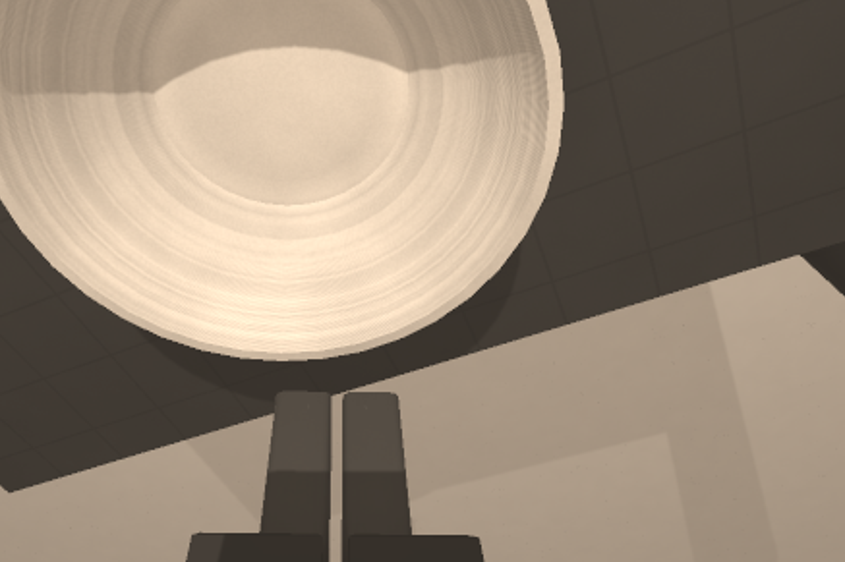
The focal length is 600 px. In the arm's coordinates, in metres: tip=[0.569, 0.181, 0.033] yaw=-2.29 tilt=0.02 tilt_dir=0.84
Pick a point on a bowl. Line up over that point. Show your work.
Bowl: at (262, 78)
Going straight down, the gripper lands at: (339, 351)
Error right in the image ≈ -0.022 m
Error up in the image ≈ 0.063 m
Image right, in the arm's axes = (cos(yaw), sin(yaw)) = (cos(-2.29), sin(-2.29)) = (-0.659, -0.752)
Image up, in the arm's axes = (-sin(yaw), cos(yaw)) = (0.752, -0.659)
Move = error right * image right + error up * image up = -0.022 * (-0.659, -0.752) + 0.063 * (0.752, -0.659) = (0.062, -0.025) m
New position = tip + move = (0.569, 0.181) + (0.062, -0.025) = (0.631, 0.156) m
Length of the move = sqrt(0.062^2 + (-0.025)^2) = 0.067 m
Lined up before moving (within 0.02 m)? 0.067 >= 0.02, so no
